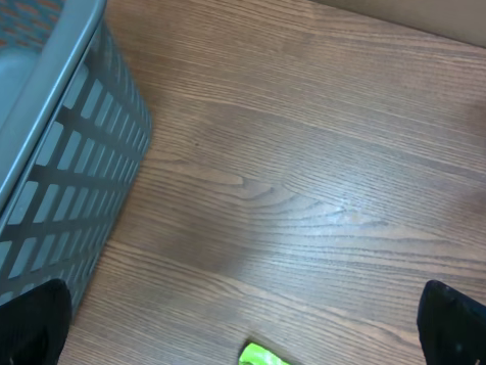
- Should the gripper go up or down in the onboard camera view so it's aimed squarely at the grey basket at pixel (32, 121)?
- up
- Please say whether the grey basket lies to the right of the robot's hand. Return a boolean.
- false
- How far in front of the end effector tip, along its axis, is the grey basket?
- around 0.08 m
